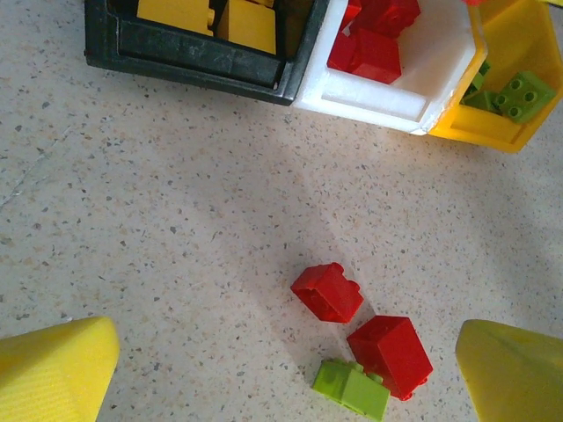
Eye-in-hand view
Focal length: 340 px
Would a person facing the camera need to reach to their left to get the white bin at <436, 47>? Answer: yes
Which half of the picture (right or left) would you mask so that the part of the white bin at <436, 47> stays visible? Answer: left
